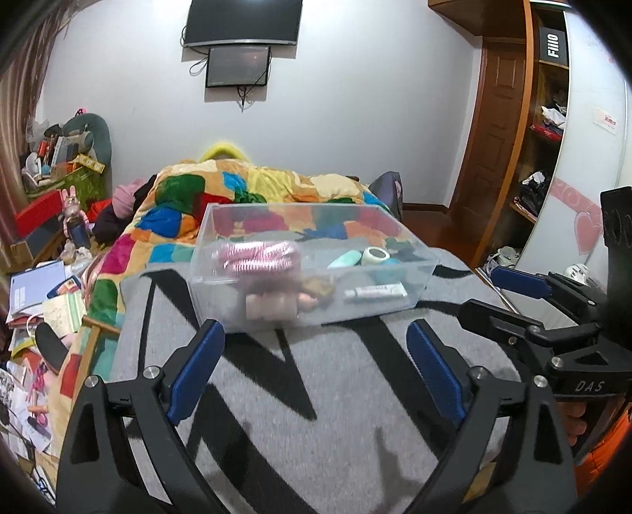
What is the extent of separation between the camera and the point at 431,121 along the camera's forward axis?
1.760 metres

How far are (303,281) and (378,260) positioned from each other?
149 millimetres

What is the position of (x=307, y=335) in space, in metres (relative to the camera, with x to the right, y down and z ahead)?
(-0.008, 0.080, 0.234)

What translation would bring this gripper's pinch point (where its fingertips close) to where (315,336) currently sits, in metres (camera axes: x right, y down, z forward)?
(0.000, 0.046, 0.104)

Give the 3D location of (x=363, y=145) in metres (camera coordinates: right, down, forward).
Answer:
(0.373, -0.870, 1.758)

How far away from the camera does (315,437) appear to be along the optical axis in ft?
0.488

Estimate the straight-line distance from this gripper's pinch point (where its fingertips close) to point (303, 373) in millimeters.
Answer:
97

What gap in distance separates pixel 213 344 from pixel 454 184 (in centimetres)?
269.2

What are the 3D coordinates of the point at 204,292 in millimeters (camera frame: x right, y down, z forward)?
(-90, 30, 182)

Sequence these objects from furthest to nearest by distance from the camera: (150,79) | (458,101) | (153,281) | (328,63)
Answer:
(458,101) > (328,63) > (150,79) > (153,281)

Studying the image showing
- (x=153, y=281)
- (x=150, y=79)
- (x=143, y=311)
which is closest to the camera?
(x=143, y=311)

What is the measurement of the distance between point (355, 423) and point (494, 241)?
1.602 m

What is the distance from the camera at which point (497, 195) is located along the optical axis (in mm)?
1646

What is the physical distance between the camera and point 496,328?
96mm

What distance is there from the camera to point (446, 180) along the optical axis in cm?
220.0

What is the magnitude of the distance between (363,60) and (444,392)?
77.59 inches

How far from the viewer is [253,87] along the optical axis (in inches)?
50.40

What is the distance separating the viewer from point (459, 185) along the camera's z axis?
6.859 ft

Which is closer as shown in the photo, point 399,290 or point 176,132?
point 399,290

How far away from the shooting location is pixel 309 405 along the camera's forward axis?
0.564 feet

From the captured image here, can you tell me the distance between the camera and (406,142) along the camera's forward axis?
183.1 cm

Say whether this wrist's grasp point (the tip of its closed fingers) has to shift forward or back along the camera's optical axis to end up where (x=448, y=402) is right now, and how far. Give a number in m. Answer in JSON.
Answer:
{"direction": "back", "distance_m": 0.067}

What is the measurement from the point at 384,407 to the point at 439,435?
61 millimetres

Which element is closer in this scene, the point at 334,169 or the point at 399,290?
the point at 399,290

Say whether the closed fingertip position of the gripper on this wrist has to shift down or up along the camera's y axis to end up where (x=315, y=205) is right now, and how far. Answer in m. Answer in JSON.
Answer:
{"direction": "up", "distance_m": 0.106}

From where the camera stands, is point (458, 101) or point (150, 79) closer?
point (150, 79)

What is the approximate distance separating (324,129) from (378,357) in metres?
1.721
